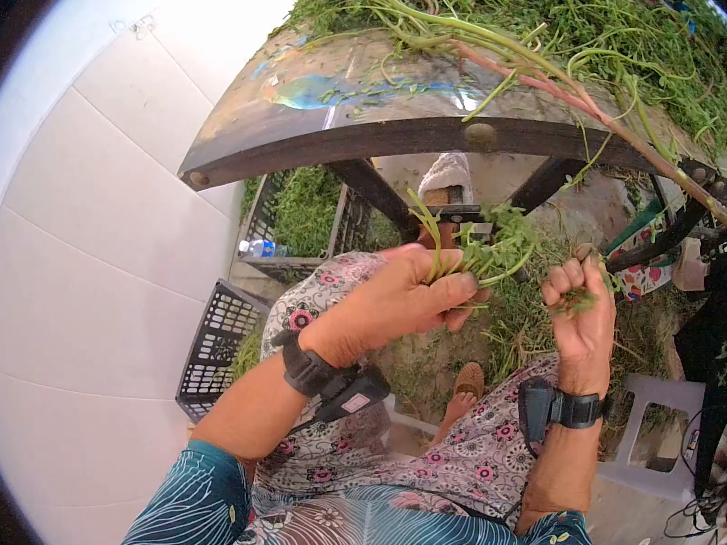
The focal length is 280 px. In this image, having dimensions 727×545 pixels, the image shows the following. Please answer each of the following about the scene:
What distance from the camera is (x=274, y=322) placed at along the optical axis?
0.873ft

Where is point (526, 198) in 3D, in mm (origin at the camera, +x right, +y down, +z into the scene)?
(275, -130, 415)

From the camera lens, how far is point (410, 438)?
77.3 centimetres

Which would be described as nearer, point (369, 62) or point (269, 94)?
point (369, 62)

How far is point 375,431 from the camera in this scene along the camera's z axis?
327 mm

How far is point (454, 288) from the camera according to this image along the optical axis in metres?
0.197

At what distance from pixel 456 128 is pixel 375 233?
800mm

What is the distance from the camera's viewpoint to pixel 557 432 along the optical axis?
0.206 m

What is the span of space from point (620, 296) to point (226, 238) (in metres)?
1.652

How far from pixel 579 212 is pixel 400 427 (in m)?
1.035

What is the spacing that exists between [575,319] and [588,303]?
2.2 centimetres

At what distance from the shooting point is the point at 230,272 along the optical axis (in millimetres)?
1229

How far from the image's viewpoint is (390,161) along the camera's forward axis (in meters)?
1.136

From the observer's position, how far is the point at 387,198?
0.464 metres

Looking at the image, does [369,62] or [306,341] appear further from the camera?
[369,62]

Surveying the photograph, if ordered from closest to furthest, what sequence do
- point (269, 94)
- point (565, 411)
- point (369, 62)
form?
point (565, 411), point (369, 62), point (269, 94)

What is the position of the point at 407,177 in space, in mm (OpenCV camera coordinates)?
(177, -396, 1122)

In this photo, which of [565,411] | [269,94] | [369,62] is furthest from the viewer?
[269,94]

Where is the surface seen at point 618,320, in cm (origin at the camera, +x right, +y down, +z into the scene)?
(87.4, 16.2, 66.3)

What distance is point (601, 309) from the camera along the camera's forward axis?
187mm

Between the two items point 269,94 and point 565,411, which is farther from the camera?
point 269,94

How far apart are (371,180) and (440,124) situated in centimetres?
22.8

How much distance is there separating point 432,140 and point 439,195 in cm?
35.0
